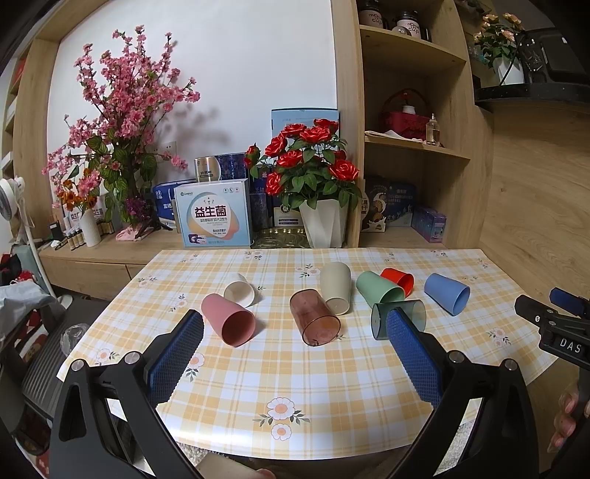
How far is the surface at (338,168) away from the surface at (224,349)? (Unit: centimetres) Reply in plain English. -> The real-world distance between the surface at (338,168) and the surface at (224,349) is approximately 50.1 cm.
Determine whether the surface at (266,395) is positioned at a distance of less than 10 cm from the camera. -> no
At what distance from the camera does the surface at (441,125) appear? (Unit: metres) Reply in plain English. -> The surface at (441,125) lies at roughly 0.684 m from the camera.
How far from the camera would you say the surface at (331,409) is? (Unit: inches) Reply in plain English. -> The distance between the lens and the surface at (331,409) is 10.1 in.
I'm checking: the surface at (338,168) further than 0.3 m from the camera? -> yes
